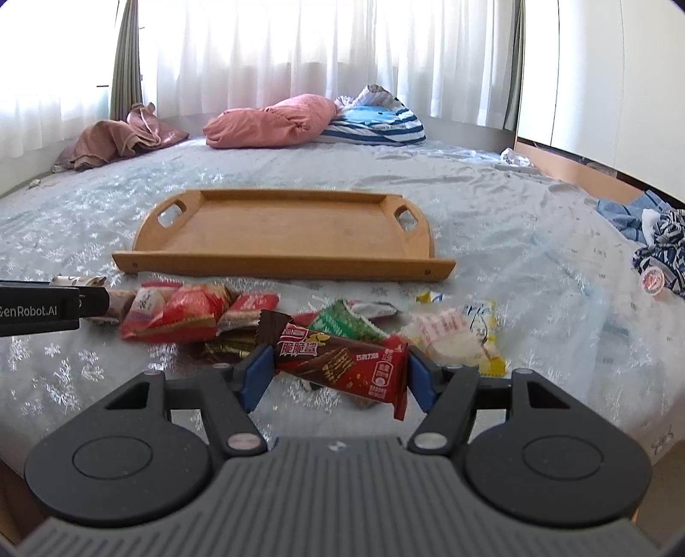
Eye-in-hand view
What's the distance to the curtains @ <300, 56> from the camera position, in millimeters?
1449 millimeters
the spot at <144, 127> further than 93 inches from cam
No
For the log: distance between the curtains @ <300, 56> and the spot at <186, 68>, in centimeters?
67.3 centimeters
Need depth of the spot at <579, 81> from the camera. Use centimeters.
83.5 centimeters
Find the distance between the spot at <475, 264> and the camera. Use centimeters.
36.5 centimeters
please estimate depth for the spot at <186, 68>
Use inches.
55.9 inches
